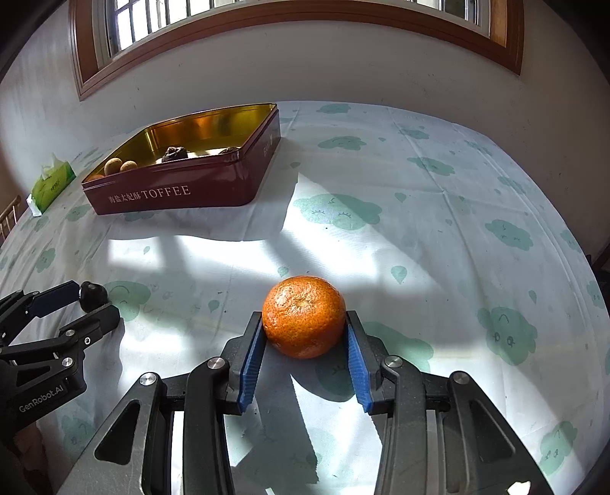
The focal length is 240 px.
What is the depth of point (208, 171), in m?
0.173
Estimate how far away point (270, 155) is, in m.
0.248
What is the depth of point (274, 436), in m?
0.089
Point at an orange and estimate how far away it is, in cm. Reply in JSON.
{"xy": [304, 310], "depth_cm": 10.1}
